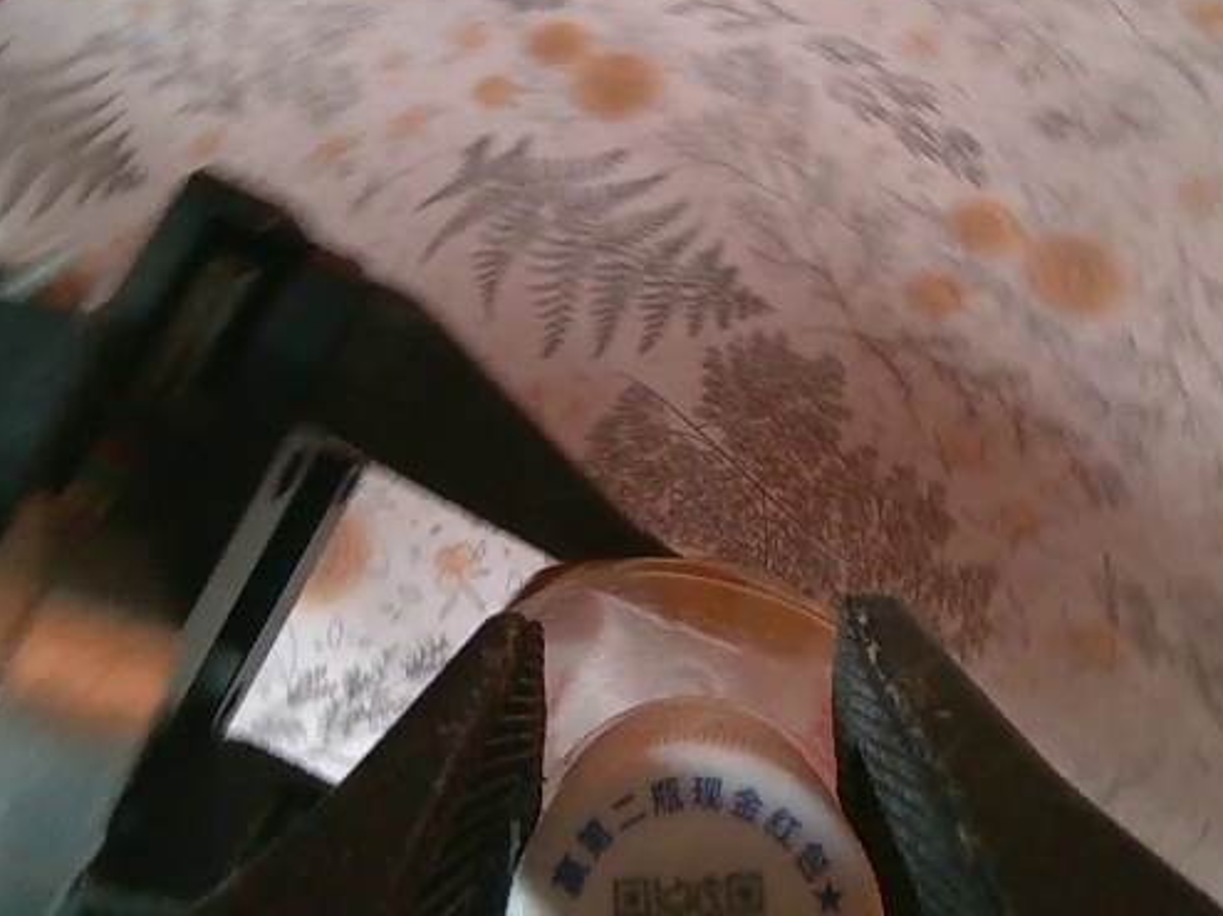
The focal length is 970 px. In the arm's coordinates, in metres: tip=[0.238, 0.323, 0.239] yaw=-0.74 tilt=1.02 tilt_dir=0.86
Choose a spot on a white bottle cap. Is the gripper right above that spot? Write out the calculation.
White bottle cap: at (704, 860)
Where the gripper would land: (692, 673)
Gap right in the picture ~ 0.001 m
Gap up in the picture ~ -0.018 m
Picture right, in the arm's axes = (cos(yaw), sin(yaw)) = (cos(-0.74), sin(-0.74)) = (0.738, -0.674)
Picture up, in the arm's axes = (-sin(yaw), cos(yaw)) = (0.674, 0.738)
Move = gap right * picture right + gap up * picture up = 0.001 * (0.738, -0.674) + (-0.018) * (0.674, 0.738) = (-0.011, -0.014) m
Target = tip + move = (0.238, 0.323) + (-0.011, -0.014) = (0.227, 0.309) m
Length of the move = sqrt((-0.011)**2 + (-0.014)**2) = 0.018 m
Lined up (within 0.02 m)? 0.018 < 0.02, so yes
